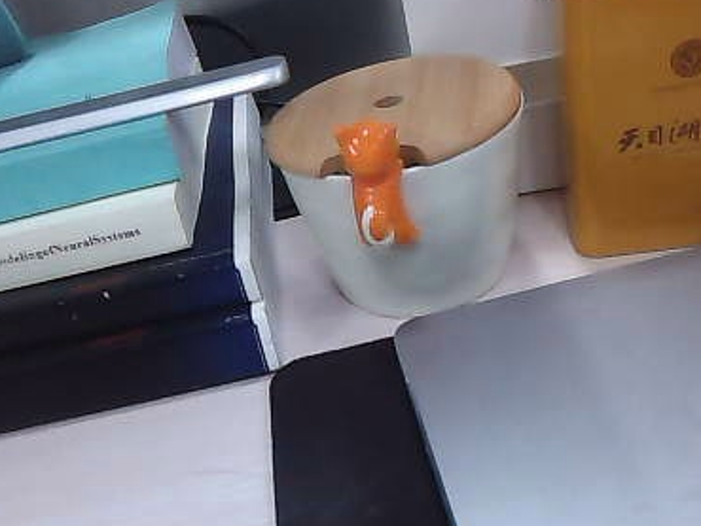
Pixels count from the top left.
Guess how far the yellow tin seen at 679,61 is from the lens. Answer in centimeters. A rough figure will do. Approximately 33 centimeters.
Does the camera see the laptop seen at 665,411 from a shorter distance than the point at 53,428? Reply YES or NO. YES.
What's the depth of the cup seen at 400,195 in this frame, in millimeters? Approximately 314 millimeters.
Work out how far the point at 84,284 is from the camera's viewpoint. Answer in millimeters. Approximately 347 millimeters.
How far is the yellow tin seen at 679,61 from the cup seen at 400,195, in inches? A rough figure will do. Approximately 5 inches.
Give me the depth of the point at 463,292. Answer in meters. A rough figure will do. Approximately 0.36 meters.
